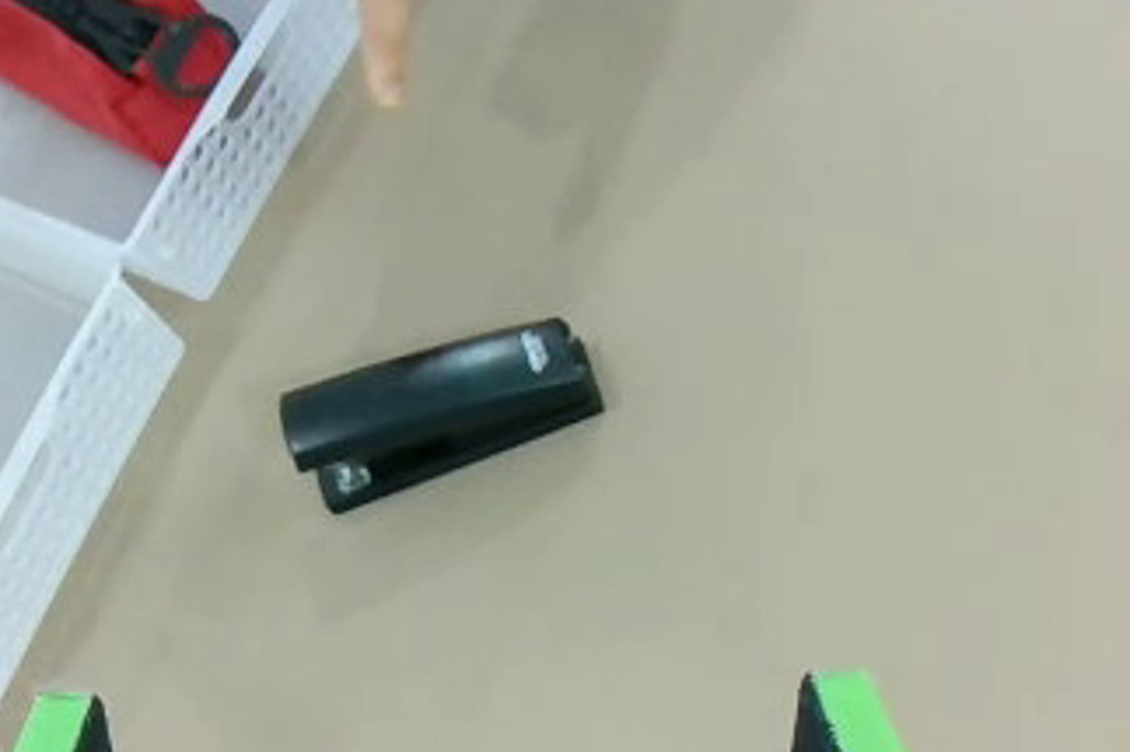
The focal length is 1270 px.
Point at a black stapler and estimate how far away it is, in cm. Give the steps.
Position in the image: (390, 424)
Edges: (296, 458), (588, 361)
Size in pixels = sqrt((588 - 296)^2 + (458 - 361)^2) = 308 px
True size ≈ 11.3 cm
Distance from the camera = focal length * true size / size in pixels = 1270 * 11.3 / 308 = 46.6 cm
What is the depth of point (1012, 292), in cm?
44.3
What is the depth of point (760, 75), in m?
0.517
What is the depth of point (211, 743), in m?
0.493
